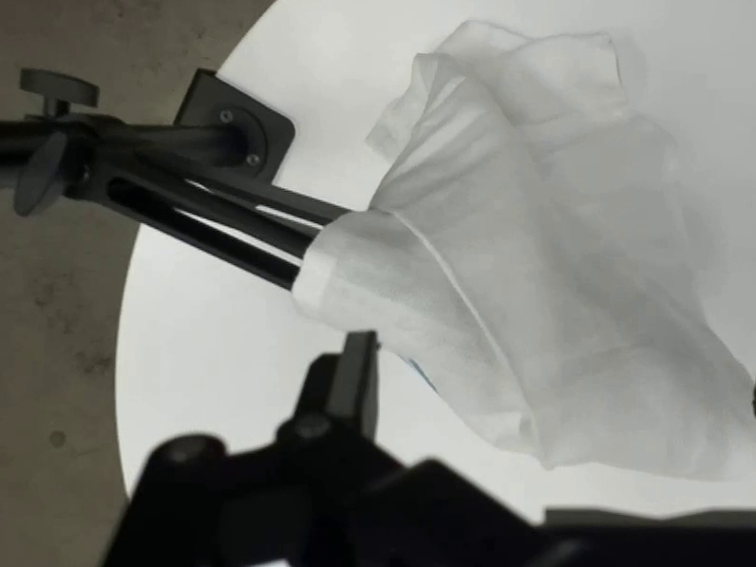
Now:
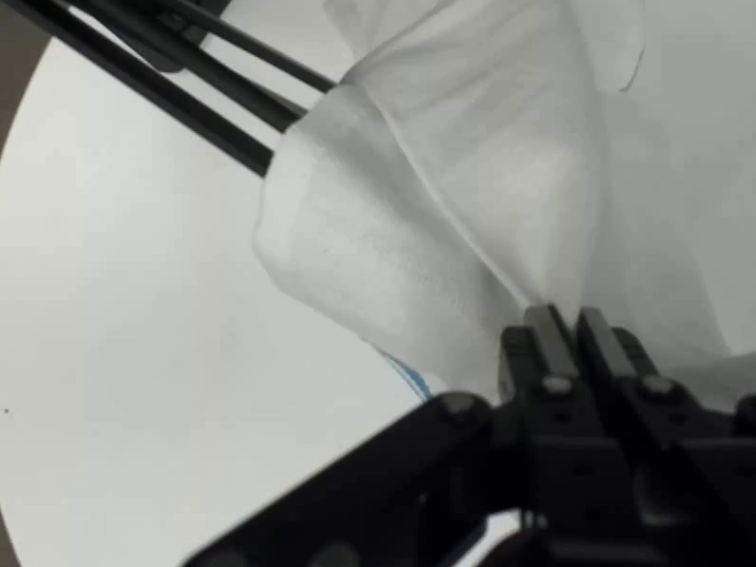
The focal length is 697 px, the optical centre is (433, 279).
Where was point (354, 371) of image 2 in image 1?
[448, 431]
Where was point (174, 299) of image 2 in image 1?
[284, 395]
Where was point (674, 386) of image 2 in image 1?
on the gripper
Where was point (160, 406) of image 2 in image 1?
hidden
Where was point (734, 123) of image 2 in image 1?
[739, 167]
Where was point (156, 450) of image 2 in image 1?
hidden
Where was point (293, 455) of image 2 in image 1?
hidden
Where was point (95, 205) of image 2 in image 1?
[206, 327]
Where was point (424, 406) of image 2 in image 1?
on the gripper
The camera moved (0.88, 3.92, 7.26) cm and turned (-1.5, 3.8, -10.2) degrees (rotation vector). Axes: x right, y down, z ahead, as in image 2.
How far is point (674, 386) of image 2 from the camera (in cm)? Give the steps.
Match in image 1: it moves with the camera, so can't triangulate
Estimated depth ≈ 13.0 cm
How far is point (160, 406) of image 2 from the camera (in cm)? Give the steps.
Match in image 1: hidden, so can't triangulate
Estimated depth ≈ 51.1 cm
